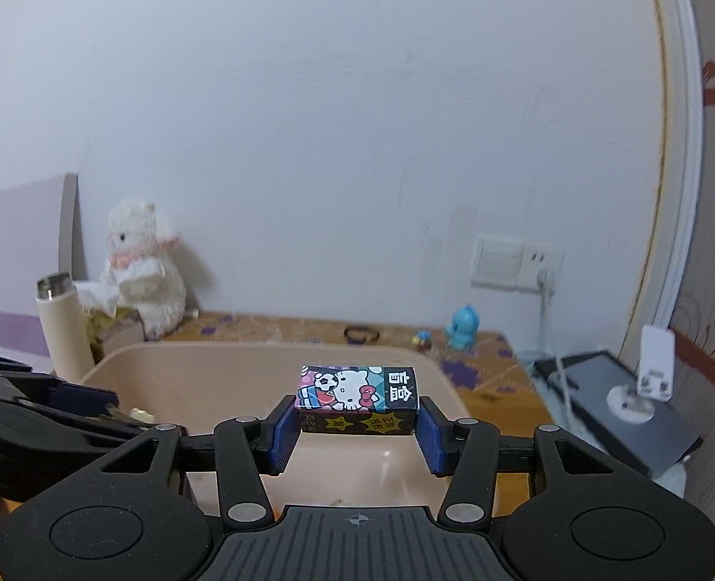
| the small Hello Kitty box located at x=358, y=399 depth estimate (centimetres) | 12.3 |
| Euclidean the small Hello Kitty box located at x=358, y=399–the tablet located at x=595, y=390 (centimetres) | 58.6 |
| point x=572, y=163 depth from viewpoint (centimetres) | 54.6 |
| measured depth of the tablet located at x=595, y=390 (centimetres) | 52.3 |
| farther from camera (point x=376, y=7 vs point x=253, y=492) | point x=376, y=7 |
